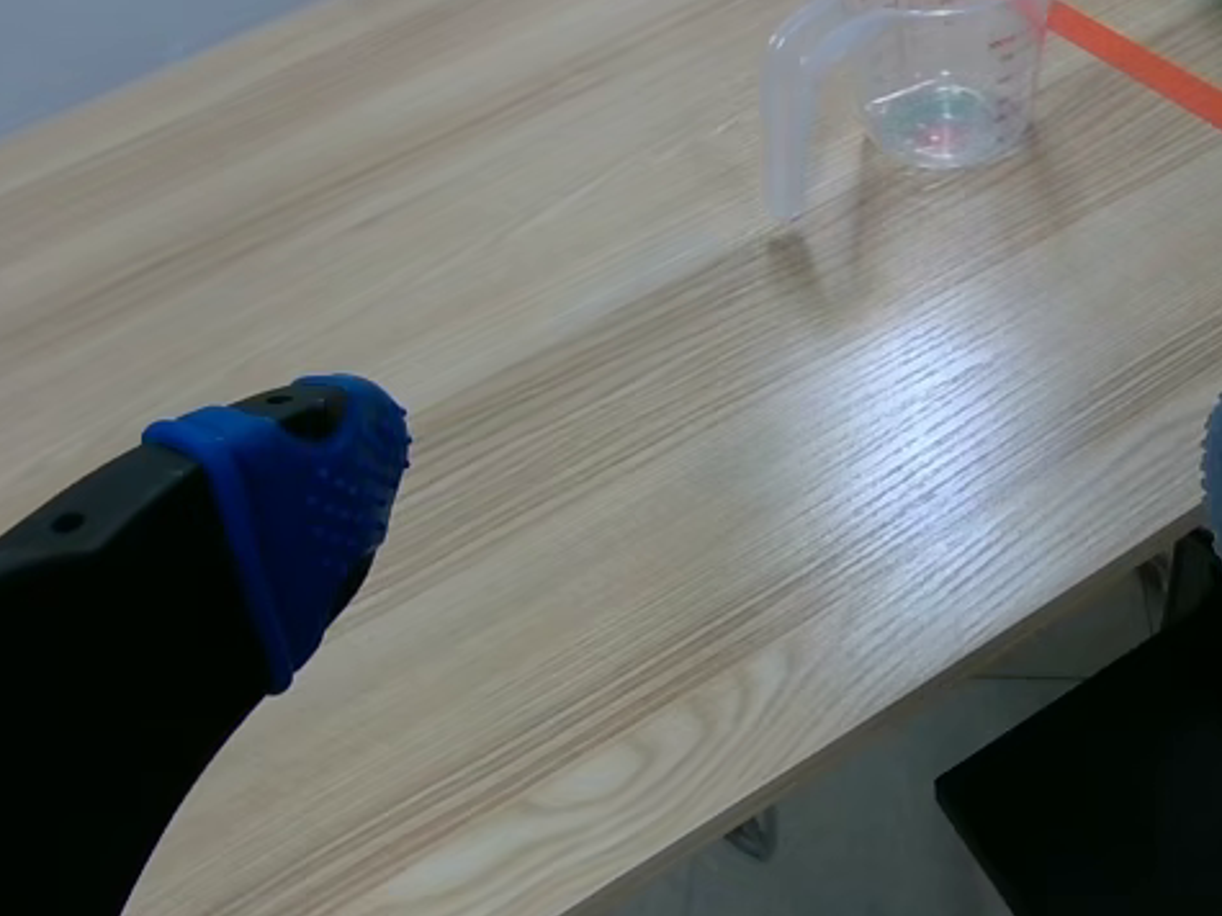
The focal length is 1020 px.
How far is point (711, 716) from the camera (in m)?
0.306
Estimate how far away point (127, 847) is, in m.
0.077
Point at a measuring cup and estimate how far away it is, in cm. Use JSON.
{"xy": [899, 14], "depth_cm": 37.6}
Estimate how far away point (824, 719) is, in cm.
29.9
